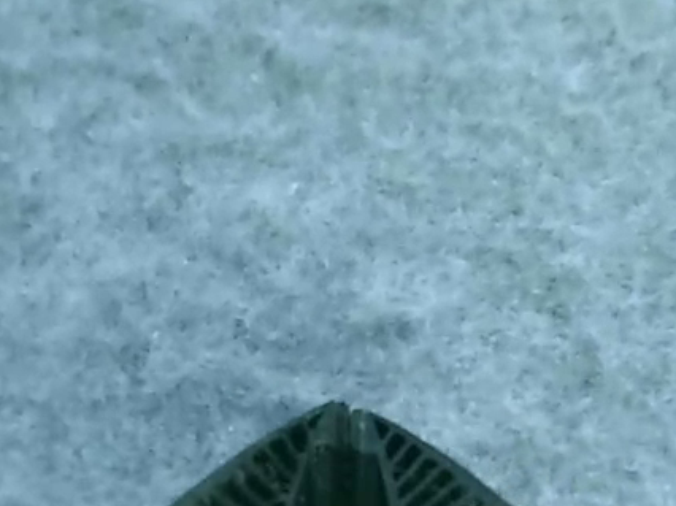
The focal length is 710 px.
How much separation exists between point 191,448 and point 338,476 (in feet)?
0.106

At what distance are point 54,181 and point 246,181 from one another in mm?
38

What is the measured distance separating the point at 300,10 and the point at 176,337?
70mm

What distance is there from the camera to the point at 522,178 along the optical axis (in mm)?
138

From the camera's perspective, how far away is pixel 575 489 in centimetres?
12.4

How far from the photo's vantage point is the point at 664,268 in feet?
0.430

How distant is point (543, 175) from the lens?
0.137 m

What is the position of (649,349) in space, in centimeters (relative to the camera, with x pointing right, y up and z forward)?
(5.8, -1.8, 12.8)

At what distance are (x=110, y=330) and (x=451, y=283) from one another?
0.065m

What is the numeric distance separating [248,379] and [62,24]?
83 millimetres

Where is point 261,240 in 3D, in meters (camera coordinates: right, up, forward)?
(-0.015, 0.002, 0.140)

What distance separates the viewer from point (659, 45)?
0.460 ft

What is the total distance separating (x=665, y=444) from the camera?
0.125m

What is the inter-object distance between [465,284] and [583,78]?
4.8 centimetres

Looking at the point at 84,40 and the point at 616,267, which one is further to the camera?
the point at 84,40

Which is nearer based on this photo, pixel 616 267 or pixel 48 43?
pixel 616 267

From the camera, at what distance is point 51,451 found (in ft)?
0.441

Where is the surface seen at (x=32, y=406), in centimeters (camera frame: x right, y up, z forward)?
(-5.6, -2.9, 13.7)

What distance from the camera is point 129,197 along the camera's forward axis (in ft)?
0.474

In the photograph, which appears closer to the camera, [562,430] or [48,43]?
[562,430]

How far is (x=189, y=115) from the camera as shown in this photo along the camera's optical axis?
0.147m
